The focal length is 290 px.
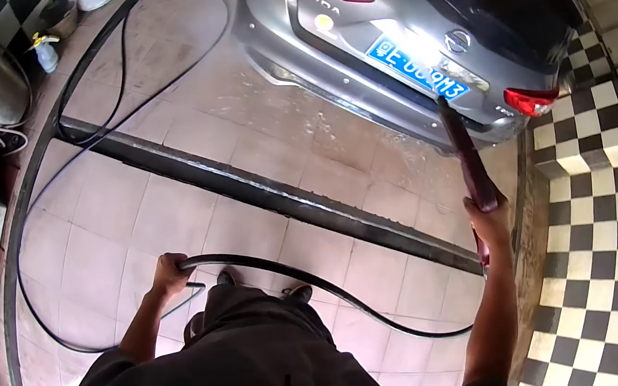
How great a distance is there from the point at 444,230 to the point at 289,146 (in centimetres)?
115.5

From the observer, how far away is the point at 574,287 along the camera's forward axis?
165.4cm

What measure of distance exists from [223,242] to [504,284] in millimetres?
1210

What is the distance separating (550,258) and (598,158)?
3.680ft

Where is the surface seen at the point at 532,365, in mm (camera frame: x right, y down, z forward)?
(2065, 1597, 1695)

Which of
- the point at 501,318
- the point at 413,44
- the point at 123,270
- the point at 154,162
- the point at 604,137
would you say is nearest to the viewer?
the point at 501,318

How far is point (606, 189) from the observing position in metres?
1.527

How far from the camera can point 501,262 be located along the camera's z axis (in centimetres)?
35.2

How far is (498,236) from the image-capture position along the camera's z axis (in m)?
0.366

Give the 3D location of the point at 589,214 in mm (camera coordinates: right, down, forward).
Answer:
(2562, 115, 1669)

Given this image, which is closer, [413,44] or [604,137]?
[413,44]

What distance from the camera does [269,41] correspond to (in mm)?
1026

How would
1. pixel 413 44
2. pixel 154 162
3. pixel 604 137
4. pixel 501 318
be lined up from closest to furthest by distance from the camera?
pixel 501 318 → pixel 413 44 → pixel 154 162 → pixel 604 137

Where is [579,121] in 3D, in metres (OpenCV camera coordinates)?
(2.407, -0.763, 1.670)

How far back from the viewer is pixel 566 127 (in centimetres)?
179.0

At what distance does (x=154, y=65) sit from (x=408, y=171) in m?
1.617

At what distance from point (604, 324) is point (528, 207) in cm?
139.6

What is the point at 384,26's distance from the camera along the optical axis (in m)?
0.850

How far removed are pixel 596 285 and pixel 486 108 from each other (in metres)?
2.134

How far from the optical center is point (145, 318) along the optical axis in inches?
15.49

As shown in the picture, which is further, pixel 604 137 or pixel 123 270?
pixel 604 137

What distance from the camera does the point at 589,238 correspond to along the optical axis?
163.7 cm
